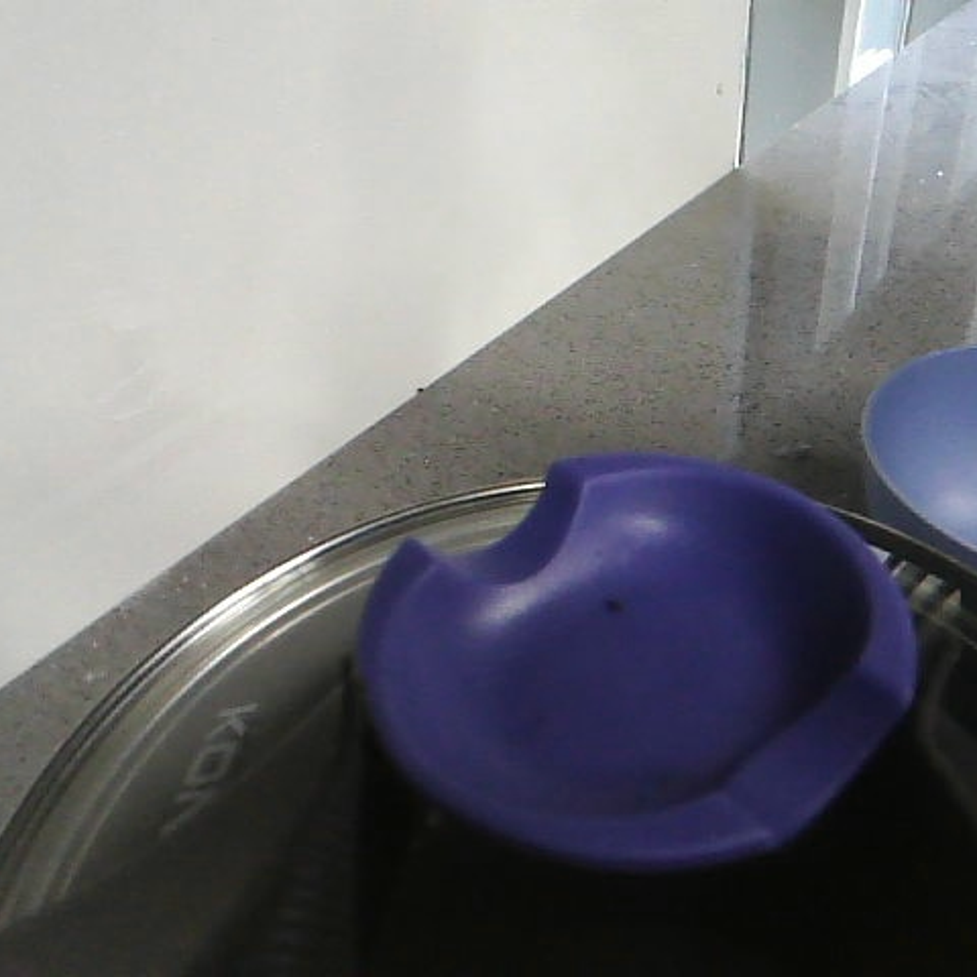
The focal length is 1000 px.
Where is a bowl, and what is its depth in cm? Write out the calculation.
Position in the image: (646, 682)
Endpoints: (359, 662), (914, 662)
Span in pixels = 914 - 359 = 555 px
Real span ≈ 5.9 cm
Distance from the camera = focal length · real span / span in pixels = 1000 · 5.9 / 555 = 10.6 cm
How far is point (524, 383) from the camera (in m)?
0.502
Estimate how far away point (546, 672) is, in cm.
11.3
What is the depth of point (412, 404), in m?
0.488
